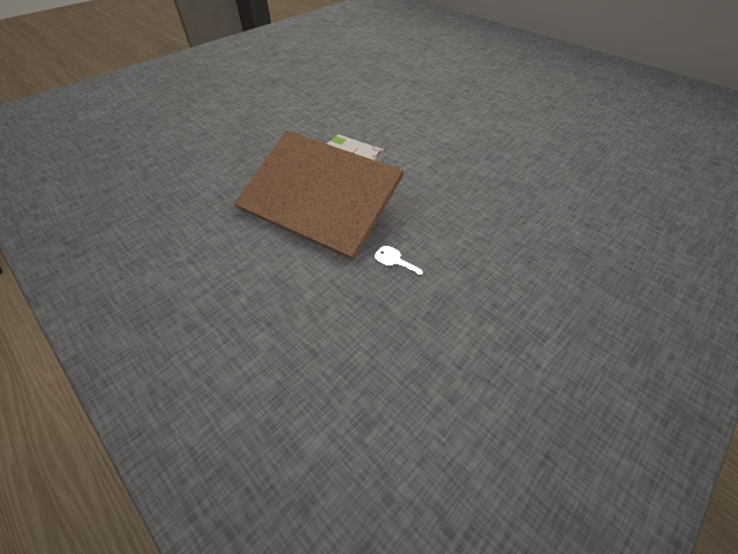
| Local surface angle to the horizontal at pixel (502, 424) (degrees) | 0° |
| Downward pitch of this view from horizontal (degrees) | 52° |
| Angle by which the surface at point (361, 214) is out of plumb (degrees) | 70° |
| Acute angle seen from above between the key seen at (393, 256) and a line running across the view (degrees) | 35° |
